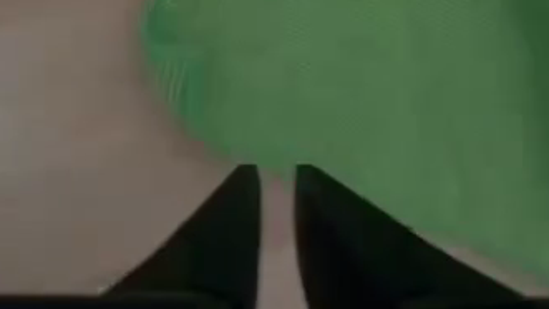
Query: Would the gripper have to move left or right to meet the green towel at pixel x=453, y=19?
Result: right
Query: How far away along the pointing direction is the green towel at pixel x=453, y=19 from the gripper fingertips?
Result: 96 millimeters
